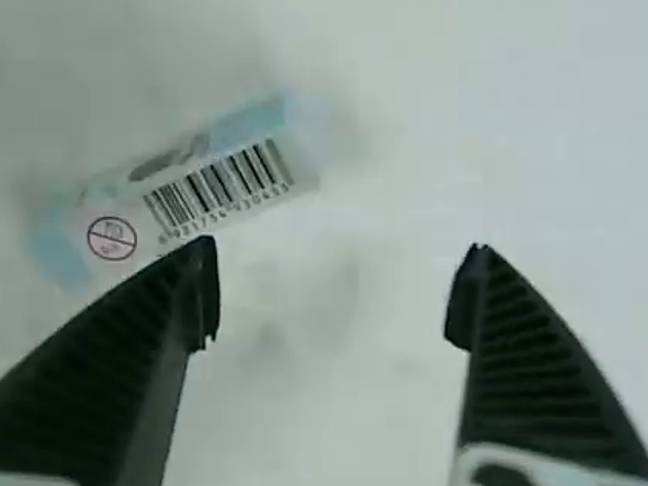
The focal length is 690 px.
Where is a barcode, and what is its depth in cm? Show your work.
Position in the image: (251, 176)
Opposite edges: (155, 218), (285, 162)
Apparent size = sqrt((285 - 155)^2 + (218 - 162)^2) = 142 px
Real size: about 3.5 cm
Depth = focal length * real size / apparent size = 690 * 3.5 / 142 = 17.0 cm
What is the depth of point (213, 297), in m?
0.134
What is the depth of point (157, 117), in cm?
16.2
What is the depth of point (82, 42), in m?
0.155
